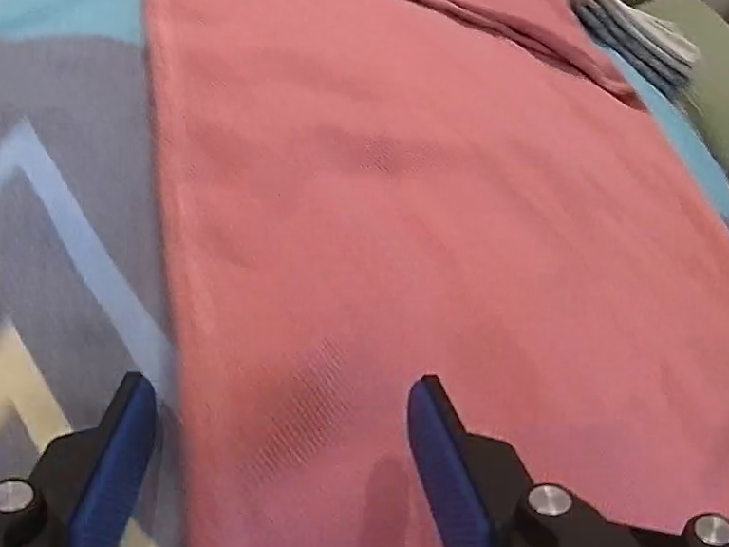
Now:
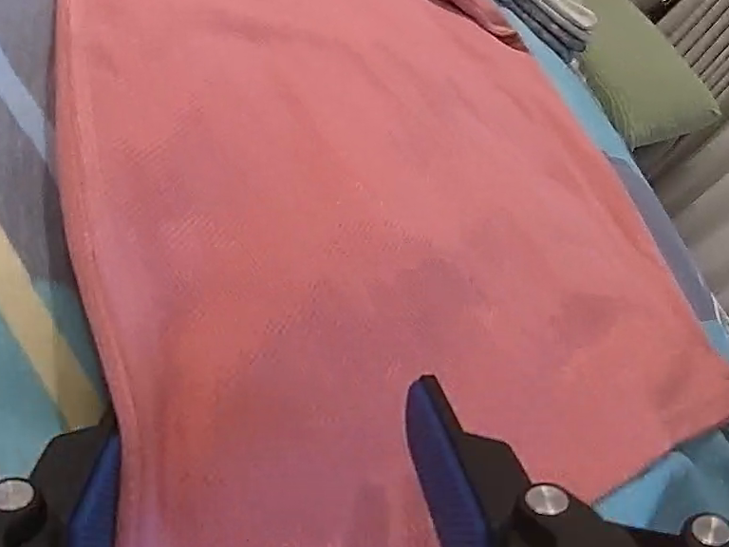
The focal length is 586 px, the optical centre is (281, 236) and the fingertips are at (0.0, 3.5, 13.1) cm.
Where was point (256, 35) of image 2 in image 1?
[383, 159]
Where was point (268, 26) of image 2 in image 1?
[393, 141]
